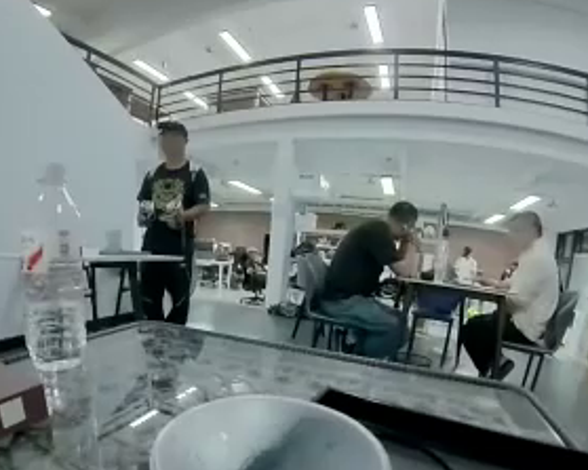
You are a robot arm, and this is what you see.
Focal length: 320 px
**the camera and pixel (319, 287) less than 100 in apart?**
Yes

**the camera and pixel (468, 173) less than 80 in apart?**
No

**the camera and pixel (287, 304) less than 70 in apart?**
No

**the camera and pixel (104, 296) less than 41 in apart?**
No

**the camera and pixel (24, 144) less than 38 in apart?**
No

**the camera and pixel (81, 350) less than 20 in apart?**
Yes

